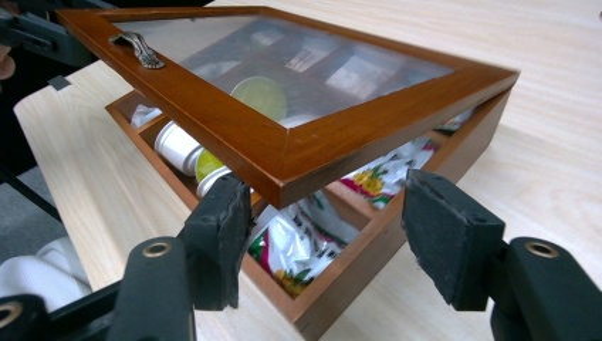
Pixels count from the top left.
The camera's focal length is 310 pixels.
Could you estimate how far the surface at (389, 306) is from the camera?

approx. 17.3 centimeters

What's farther from the viewpoint: the surface at (252, 266) or the surface at (551, 58)?

the surface at (551, 58)

What distance is there between the surface at (551, 58) and the surface at (152, 193)?

approx. 38.2 centimeters

Along the viewing direction, how far away is the surface at (186, 47)?

approx. 21.1 centimeters

